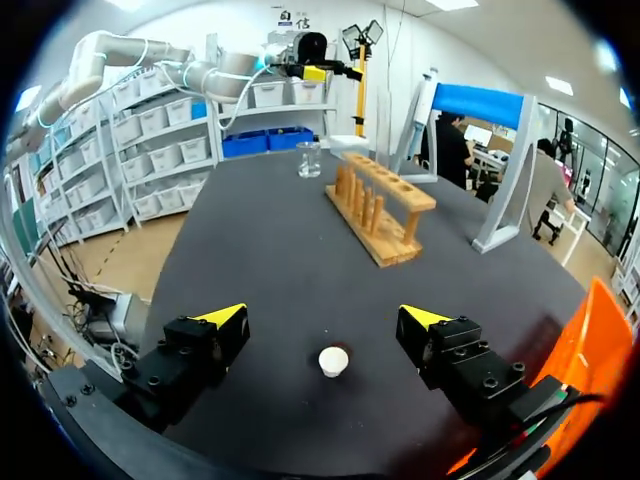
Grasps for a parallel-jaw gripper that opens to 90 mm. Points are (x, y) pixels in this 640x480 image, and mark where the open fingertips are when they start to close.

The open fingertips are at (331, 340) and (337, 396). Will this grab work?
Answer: Yes

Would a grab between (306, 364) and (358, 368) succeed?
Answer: Yes

